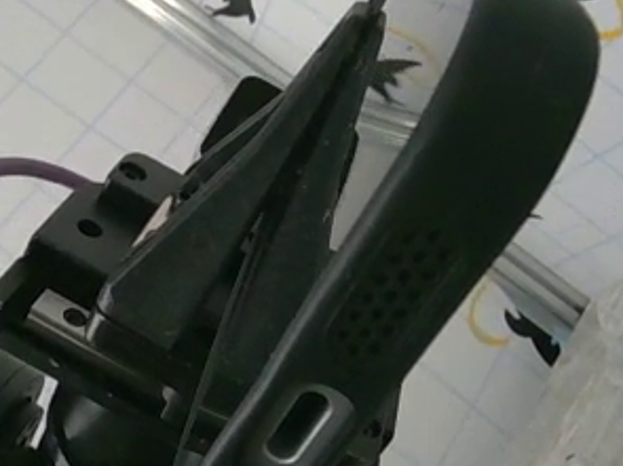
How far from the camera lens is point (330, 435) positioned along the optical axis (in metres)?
0.071

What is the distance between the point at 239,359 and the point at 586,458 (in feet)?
1.862

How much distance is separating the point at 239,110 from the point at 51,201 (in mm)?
606

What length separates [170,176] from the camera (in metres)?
0.225

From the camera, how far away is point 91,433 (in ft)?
0.676

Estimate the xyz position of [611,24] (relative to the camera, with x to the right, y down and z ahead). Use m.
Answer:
(0.219, -0.155, 0.654)

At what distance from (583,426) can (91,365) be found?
60.5 centimetres

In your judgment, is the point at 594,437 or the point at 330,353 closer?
the point at 330,353

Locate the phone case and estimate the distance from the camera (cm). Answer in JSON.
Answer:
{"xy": [463, 188], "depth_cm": 5.8}

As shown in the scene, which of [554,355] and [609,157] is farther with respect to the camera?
[554,355]

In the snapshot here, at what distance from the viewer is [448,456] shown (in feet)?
2.820

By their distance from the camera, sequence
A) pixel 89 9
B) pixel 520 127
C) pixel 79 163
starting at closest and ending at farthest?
pixel 520 127
pixel 79 163
pixel 89 9

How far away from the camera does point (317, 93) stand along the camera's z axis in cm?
16.7

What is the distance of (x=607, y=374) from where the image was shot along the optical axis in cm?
74.8

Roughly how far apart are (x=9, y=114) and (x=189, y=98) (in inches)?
7.62

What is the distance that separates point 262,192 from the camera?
0.560 feet

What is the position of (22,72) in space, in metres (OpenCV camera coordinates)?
(-0.307, -0.171, 0.846)

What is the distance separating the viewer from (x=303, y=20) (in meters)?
0.832
